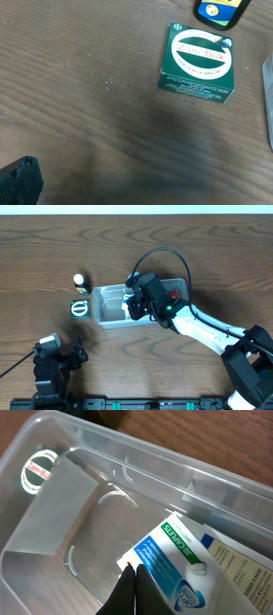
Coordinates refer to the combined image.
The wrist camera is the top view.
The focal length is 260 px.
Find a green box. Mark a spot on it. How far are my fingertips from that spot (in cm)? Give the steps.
Where the fingertips would meet: at (154, 168), depth ≈ 9.5 cm
Green box: at (198, 63), depth ≈ 22.7 cm
Forward = object depth − fingertip depth = 22.7 − 9.5 = 13.2 cm
Right of the fingertips ≈ 3.7 cm
Down from the fingertips ≈ -4.6 cm
Straight-line distance = √(forward² + right² + down²) = √(13.2² + 3.7² + (-4.6)²) = 14.5 cm
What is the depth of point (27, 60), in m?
0.226
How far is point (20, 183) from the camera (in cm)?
8.3
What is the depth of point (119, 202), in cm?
18.0
